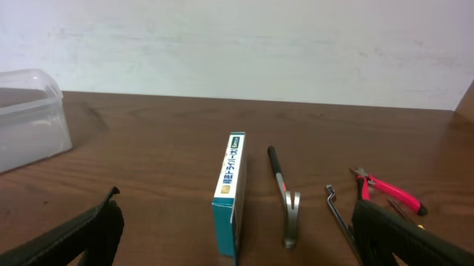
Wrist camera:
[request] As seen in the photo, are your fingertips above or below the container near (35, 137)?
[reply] below
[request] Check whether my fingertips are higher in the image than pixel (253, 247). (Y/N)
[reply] Y
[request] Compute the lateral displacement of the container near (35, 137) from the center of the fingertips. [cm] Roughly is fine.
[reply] left: 30 centimeters
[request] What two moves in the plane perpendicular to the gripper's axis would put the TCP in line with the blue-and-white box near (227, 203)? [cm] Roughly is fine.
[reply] left: 1 centimeter and down: 8 centimeters
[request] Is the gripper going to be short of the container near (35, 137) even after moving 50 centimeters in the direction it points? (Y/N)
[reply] N
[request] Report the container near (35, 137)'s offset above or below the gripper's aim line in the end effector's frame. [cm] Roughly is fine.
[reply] down: 8 centimeters
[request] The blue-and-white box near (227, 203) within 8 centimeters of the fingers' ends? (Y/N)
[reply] N
